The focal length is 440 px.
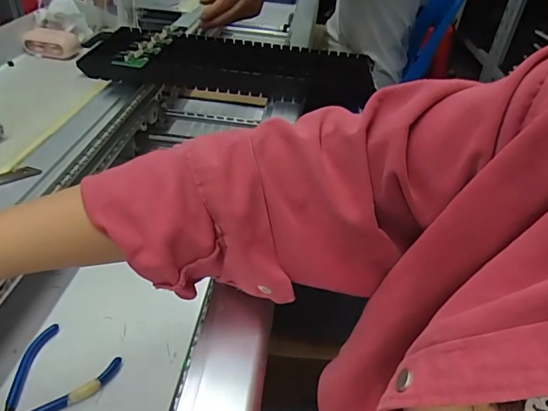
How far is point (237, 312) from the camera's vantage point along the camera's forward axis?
0.314 m

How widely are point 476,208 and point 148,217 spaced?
187 mm

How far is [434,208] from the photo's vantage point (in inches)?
9.71

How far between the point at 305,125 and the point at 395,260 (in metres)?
0.106

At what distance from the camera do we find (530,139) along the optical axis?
0.691ft

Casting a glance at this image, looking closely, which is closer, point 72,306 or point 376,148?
point 376,148

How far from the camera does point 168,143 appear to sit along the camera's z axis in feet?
2.162

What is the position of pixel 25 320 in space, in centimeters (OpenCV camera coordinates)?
(-28.0, 12.9, 49.1)

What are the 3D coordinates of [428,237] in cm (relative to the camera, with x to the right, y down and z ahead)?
(9.0, 1.9, 25.2)

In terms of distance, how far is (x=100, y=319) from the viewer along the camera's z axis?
43.6 cm

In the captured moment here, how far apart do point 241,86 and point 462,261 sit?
43.4 cm

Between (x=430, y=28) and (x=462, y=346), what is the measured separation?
1670 millimetres

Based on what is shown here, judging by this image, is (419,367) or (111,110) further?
(111,110)

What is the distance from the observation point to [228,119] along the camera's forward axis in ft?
2.381

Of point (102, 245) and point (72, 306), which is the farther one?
point (72, 306)

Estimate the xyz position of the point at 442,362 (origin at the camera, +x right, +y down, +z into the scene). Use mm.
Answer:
(82, 77, 212)

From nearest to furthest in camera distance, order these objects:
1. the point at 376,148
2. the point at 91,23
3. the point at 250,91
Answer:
the point at 376,148 → the point at 250,91 → the point at 91,23

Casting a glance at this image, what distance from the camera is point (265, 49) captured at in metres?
0.697

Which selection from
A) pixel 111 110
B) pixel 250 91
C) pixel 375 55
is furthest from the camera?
pixel 375 55

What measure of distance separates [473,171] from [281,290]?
13.9cm

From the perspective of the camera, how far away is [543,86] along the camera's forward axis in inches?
8.63

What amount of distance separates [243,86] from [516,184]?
1.465ft

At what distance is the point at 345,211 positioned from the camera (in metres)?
0.261
